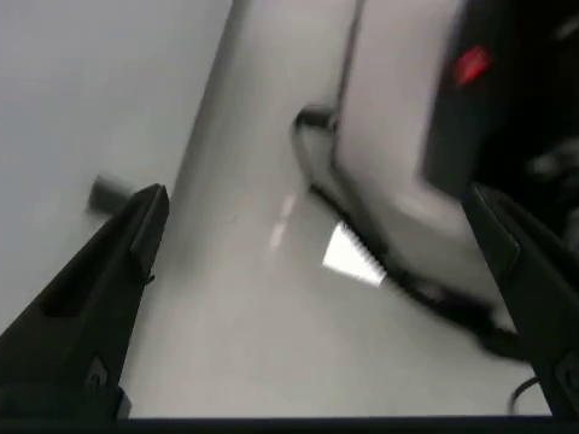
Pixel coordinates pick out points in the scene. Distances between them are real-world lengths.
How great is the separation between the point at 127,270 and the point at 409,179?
34.8 cm

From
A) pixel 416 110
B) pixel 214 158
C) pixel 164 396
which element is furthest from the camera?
pixel 164 396

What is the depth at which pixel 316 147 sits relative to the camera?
685 millimetres

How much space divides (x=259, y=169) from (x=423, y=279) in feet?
1.15

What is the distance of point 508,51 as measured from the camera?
1.262 ft

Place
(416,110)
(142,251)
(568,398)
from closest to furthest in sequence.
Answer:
1. (568,398)
2. (142,251)
3. (416,110)

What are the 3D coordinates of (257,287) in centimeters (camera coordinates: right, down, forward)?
(-5.5, 12.2, 68.8)

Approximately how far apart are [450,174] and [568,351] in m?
0.33

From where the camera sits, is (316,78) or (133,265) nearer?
(133,265)

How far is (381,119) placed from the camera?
40.9 cm

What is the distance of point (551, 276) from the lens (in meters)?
0.09

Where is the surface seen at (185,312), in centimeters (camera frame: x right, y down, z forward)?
(-18.0, 16.6, 68.6)

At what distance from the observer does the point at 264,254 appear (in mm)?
689

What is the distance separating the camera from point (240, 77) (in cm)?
59.7

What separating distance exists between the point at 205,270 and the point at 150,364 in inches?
7.12

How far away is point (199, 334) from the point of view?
690 mm

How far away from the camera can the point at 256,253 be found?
689 mm

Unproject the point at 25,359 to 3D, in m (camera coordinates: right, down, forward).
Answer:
(-0.048, 0.026, 0.072)

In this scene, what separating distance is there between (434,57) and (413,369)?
0.53 m

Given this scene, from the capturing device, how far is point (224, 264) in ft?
2.26

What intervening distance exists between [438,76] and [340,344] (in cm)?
47.1

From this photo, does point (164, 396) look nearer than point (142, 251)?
No

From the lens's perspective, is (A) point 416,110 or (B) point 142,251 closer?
(B) point 142,251
